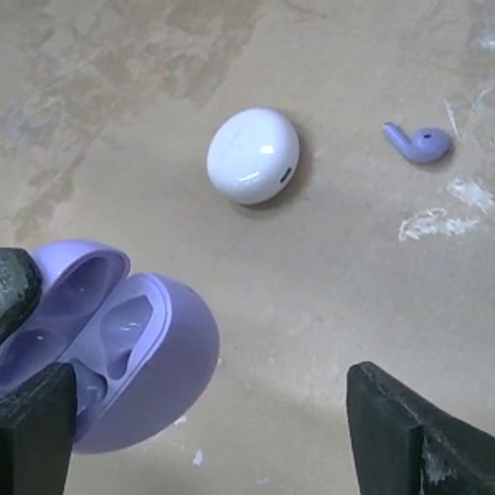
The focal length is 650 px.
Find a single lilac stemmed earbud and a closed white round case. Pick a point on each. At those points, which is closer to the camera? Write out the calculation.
Single lilac stemmed earbud: pixel (419, 146), depth ~ 28.1 cm
Closed white round case: pixel (254, 154), depth ~ 31.7 cm
Depths: 28.1 < 31.7
Closer: single lilac stemmed earbud
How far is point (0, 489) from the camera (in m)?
0.097
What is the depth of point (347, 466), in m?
0.276
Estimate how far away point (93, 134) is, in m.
0.421
